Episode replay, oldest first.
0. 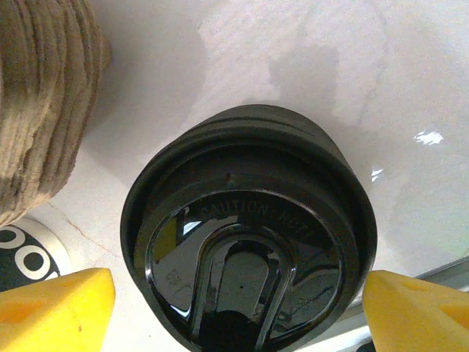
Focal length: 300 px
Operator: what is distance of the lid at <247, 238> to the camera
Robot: The depth is 0.086 m.
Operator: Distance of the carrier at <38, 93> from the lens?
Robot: Roughly 0.081 m.
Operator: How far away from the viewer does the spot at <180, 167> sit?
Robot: 0.098 m from the camera.
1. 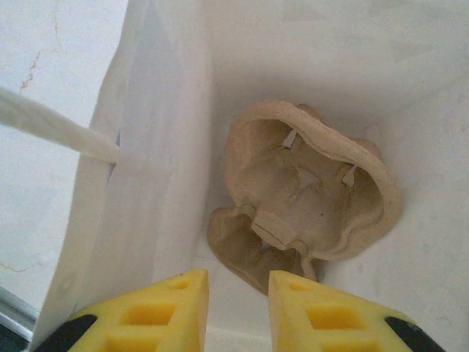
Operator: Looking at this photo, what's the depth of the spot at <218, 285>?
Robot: Looks like 0.284 m.
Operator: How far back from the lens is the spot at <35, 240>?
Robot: That's 0.316 m.
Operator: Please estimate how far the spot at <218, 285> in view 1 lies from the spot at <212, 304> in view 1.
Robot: Roughly 0.018 m.
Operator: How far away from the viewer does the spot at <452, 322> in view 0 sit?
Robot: Somewhere near 0.062 m.
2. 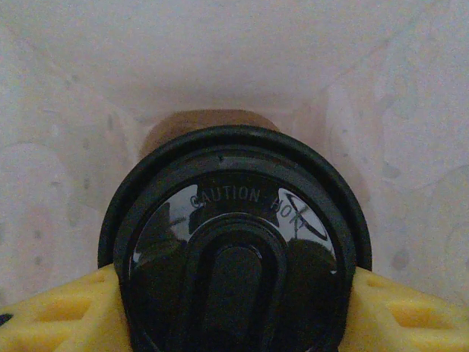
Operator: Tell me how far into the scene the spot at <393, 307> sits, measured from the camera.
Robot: About 0.069 m.
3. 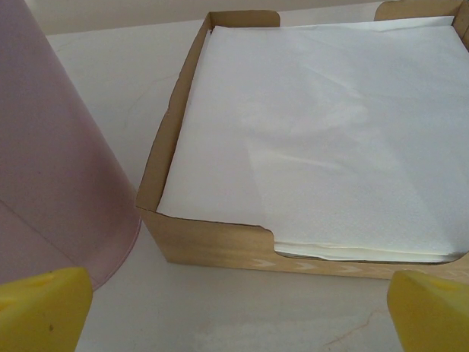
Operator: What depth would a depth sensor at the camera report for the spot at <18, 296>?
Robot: Its depth is about 0.071 m.
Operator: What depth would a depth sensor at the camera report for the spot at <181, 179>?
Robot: 0.162 m.
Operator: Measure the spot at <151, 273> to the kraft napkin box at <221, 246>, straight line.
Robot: About 0.055 m.
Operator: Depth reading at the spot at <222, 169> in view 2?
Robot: 0.080 m.
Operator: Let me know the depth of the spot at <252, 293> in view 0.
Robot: 0.092 m from the camera.
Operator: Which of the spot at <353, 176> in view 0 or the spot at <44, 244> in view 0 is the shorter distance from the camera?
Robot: I'd say the spot at <353, 176> in view 0.
